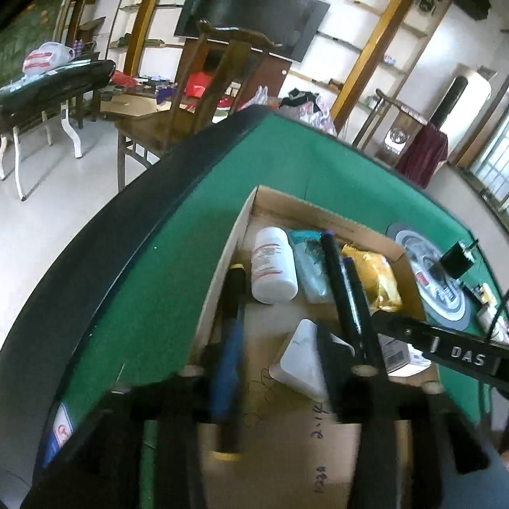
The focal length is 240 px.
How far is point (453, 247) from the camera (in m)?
0.358
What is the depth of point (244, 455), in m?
0.107
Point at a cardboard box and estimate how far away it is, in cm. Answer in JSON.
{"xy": [294, 442], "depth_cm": 12.2}
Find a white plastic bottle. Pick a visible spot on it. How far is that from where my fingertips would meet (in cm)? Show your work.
Where the fingertips would meet: at (273, 328), depth ≈ 13.1 cm
White plastic bottle: at (274, 280), depth ≈ 16.1 cm
Forward = object depth − fingertip depth = 16.1 − 13.1 = 3.0 cm
Right of the fingertips ≈ 0.1 cm
Down from the fingertips ≈ -2.5 cm
Straight-line distance = √(forward² + right² + down²) = √(3.0² + 0.1² + (-2.5)²) = 3.9 cm
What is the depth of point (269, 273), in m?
0.163
